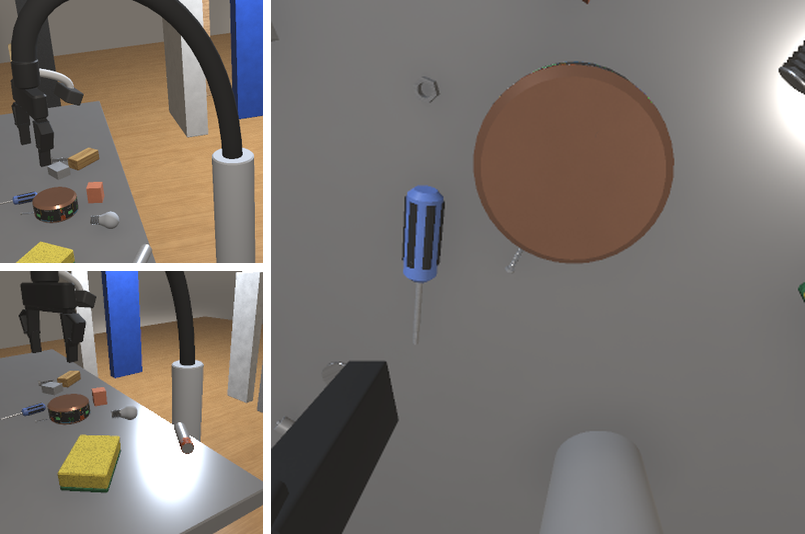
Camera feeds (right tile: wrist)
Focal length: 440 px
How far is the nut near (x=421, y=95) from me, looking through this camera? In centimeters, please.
20.6

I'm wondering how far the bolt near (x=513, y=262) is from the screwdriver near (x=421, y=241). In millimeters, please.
48

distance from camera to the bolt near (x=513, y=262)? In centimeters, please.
24.0

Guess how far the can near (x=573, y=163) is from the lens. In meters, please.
0.181

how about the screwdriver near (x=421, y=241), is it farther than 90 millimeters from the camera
Yes

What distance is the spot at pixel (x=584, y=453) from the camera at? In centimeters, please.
28.0

